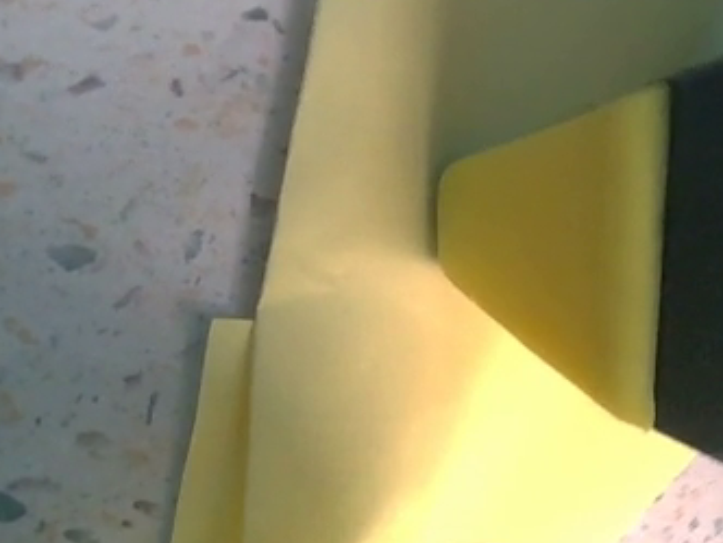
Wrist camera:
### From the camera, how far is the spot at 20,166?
It's 9.0 centimeters away.

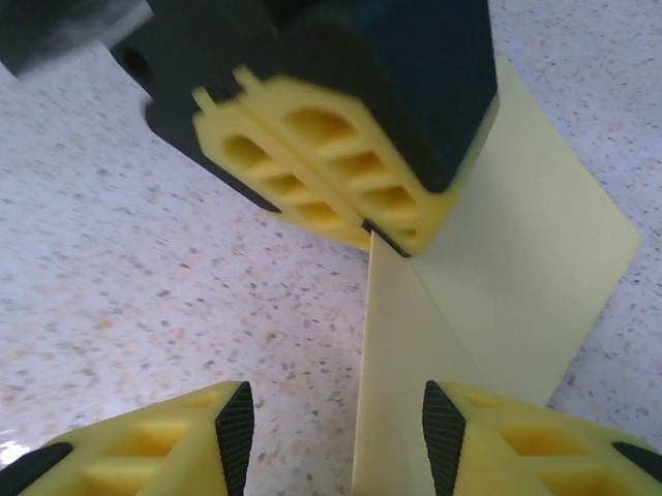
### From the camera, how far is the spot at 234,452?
It's 7.9 centimeters away.

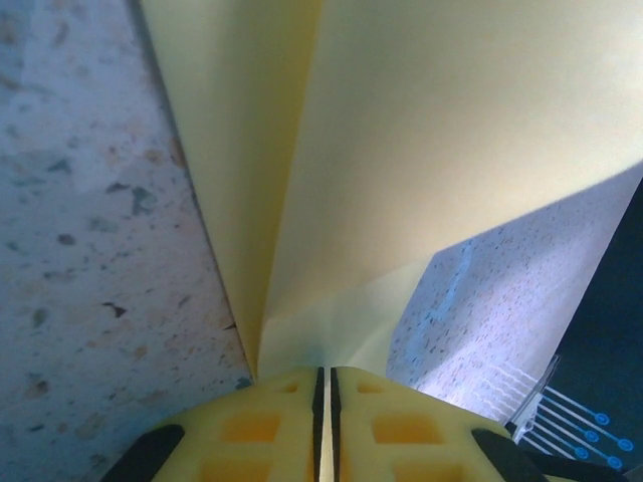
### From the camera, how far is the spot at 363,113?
It's 6.5 centimeters away.

